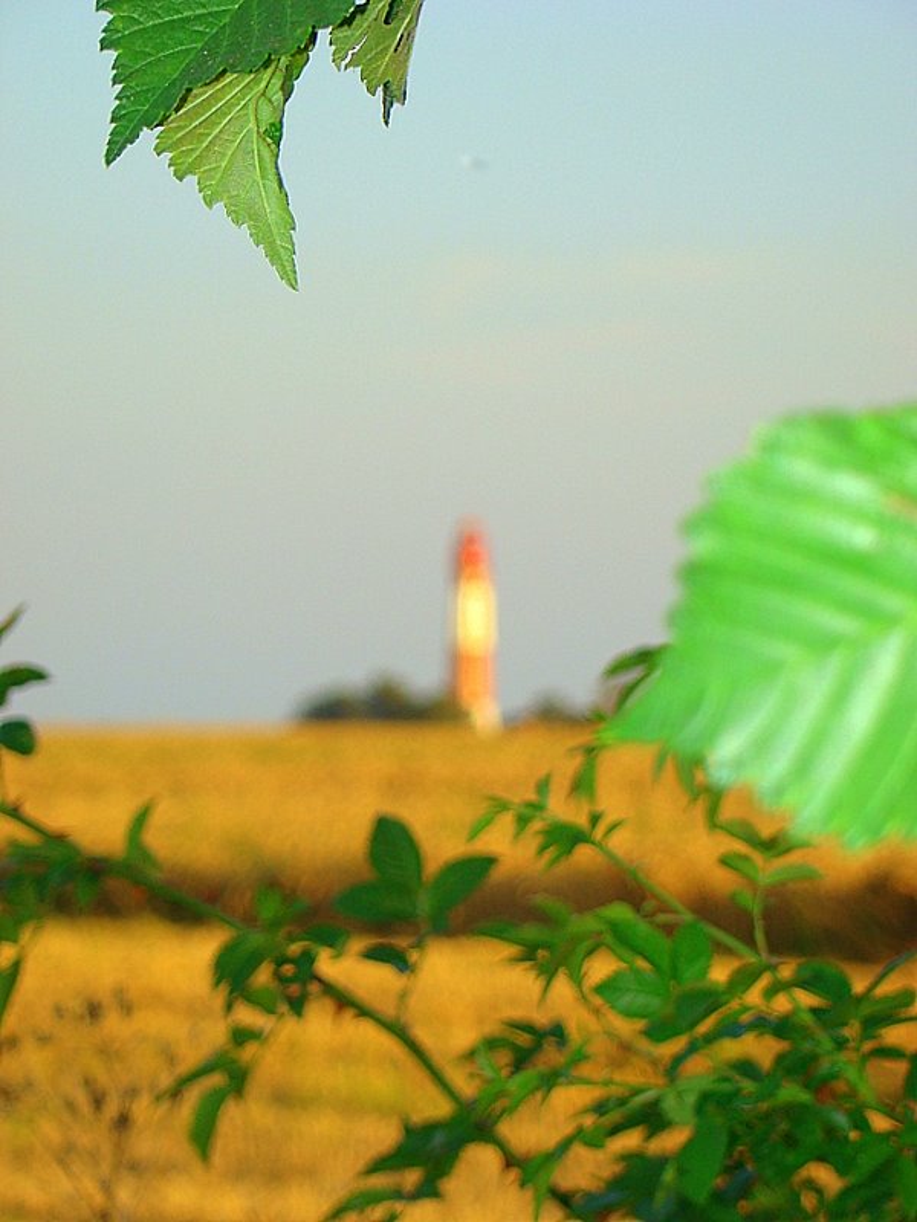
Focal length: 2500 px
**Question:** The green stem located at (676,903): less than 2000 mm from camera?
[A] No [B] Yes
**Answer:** B

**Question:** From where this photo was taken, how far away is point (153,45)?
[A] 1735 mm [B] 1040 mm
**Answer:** B

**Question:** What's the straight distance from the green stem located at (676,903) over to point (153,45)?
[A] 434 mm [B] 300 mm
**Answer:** A

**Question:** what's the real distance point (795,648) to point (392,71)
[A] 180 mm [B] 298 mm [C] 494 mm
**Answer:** B

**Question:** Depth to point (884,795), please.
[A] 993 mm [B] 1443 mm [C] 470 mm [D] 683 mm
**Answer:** A

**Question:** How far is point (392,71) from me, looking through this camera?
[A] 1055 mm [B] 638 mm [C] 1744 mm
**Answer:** A

